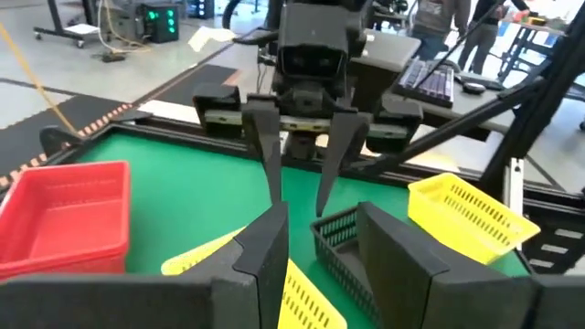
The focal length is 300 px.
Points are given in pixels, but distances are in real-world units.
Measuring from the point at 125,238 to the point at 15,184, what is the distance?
0.15 m

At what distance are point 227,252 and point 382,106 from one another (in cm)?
20.0

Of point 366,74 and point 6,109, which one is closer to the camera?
point 366,74

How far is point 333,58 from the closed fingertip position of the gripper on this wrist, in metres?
0.14

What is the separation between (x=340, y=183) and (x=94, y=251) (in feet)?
1.27

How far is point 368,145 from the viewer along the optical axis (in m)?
0.28

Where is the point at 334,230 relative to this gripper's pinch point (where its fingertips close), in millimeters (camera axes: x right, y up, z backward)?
(42, -66, -288)

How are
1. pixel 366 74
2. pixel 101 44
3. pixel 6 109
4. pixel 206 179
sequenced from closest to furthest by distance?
pixel 206 179, pixel 366 74, pixel 6 109, pixel 101 44

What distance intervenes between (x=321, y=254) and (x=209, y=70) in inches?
144.39

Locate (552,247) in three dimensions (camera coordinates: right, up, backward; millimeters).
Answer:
(513, -159, -583)

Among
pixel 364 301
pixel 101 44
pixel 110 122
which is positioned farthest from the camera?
pixel 101 44

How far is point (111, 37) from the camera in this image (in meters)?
4.12

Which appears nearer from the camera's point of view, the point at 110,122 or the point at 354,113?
the point at 354,113

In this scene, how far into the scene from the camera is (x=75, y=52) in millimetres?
3534

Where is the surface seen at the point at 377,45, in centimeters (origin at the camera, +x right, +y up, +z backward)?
(27.4, 40.8, -98.5)

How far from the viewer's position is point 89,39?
3.80 m

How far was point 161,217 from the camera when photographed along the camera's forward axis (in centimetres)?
41.6

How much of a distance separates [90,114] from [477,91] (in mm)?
2629

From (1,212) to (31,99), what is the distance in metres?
2.88

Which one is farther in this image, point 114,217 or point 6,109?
point 6,109

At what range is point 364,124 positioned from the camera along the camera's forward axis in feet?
0.75

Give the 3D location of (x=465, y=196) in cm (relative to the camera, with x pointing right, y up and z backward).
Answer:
(28.8, -5.0, -49.6)

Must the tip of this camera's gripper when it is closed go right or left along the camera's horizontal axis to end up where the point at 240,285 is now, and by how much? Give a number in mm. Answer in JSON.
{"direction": "left", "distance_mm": 20}

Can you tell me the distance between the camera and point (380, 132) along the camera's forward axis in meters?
0.25

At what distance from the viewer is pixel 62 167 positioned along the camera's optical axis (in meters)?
0.36

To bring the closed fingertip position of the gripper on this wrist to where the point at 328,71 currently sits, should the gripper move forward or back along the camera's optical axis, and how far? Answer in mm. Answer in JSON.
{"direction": "forward", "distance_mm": 114}

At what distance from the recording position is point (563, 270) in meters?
0.61
